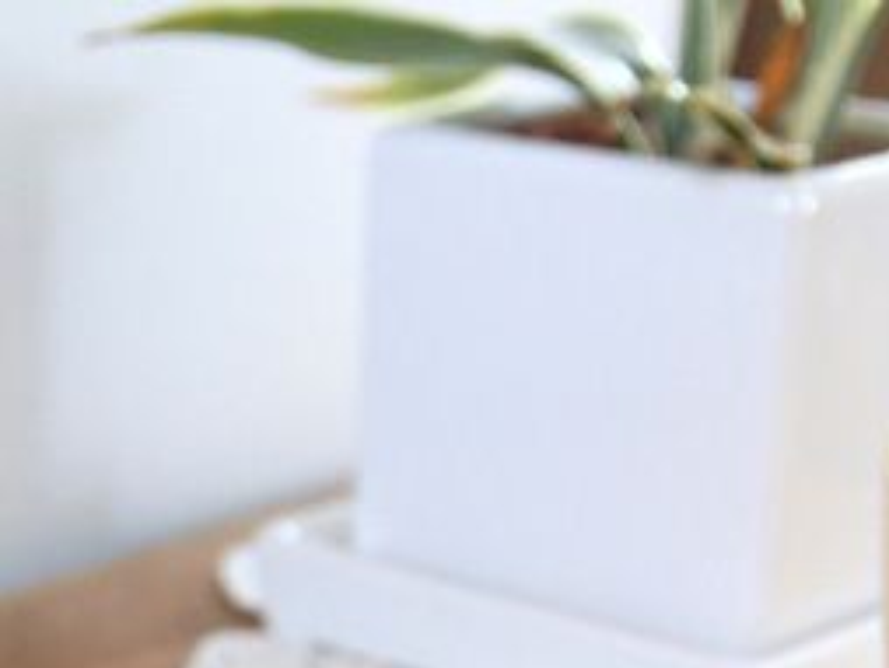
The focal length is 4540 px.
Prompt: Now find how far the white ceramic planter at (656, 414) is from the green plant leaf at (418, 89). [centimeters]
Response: 7.4

